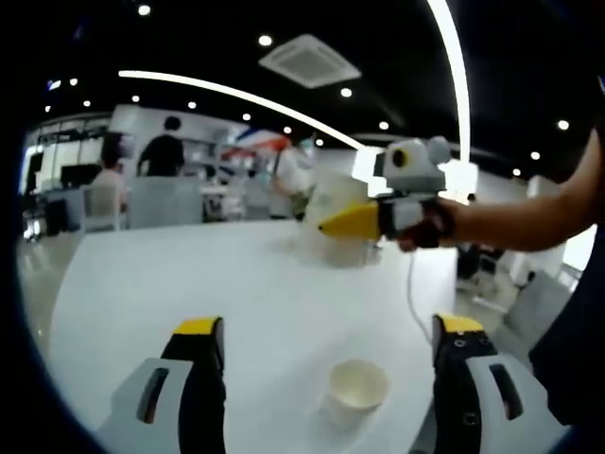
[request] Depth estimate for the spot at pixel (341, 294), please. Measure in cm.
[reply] approx. 58.3 centimetres
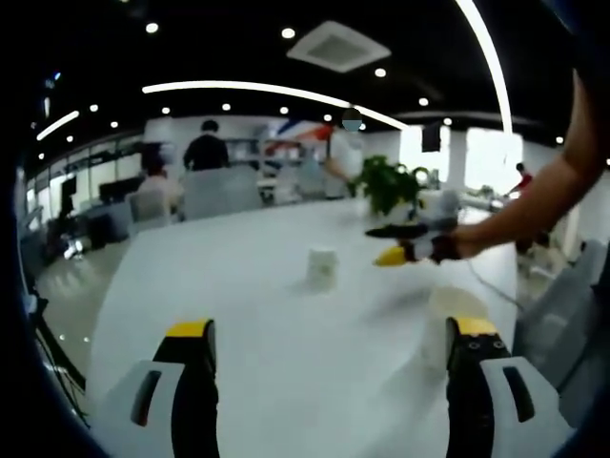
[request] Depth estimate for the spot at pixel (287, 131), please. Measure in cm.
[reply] approx. 515.5 centimetres
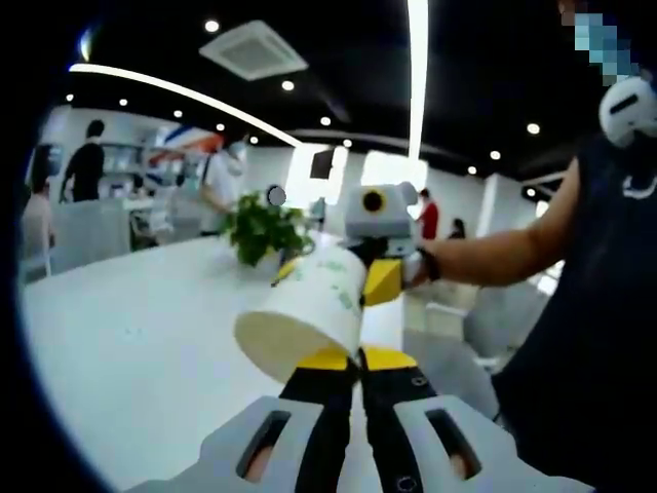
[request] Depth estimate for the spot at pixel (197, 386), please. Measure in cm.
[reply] approx. 26.9 centimetres
